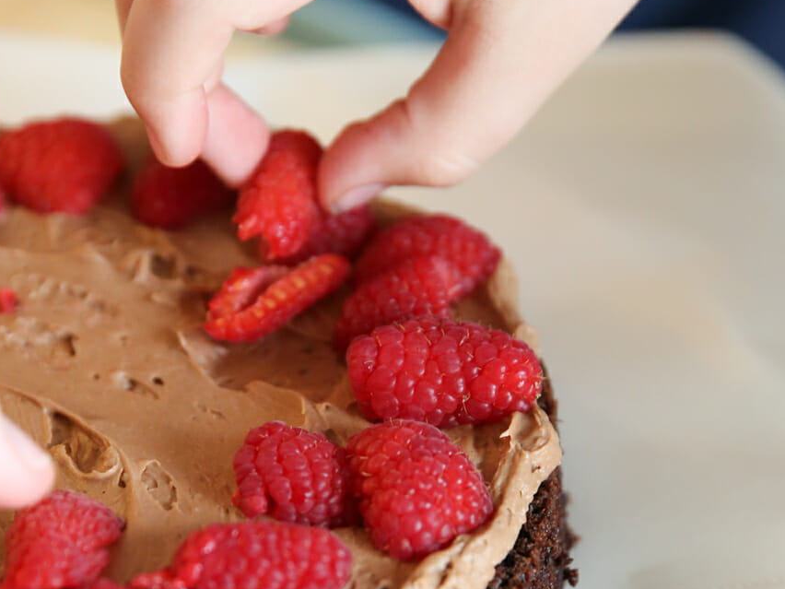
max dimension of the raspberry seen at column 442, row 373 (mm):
25
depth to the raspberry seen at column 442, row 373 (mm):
272
